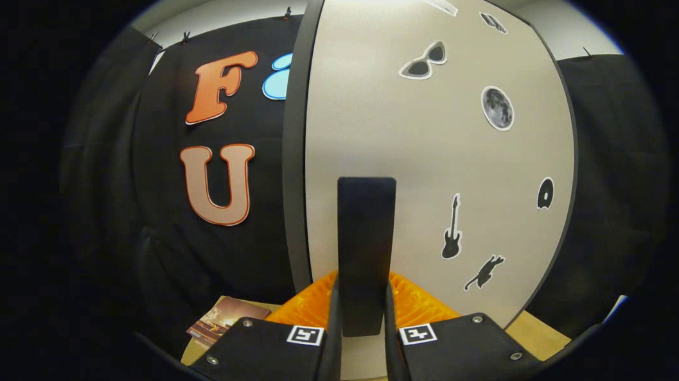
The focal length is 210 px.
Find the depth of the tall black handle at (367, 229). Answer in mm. 111 mm.
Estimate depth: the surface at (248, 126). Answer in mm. 530 mm.
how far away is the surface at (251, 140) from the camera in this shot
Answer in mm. 531 mm.
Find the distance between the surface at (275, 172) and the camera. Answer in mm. 536 mm.
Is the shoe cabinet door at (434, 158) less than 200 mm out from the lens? Yes.
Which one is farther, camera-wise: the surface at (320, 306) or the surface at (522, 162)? The surface at (522, 162).
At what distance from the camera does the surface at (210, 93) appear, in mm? 525 mm.
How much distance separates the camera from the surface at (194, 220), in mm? 565 mm.
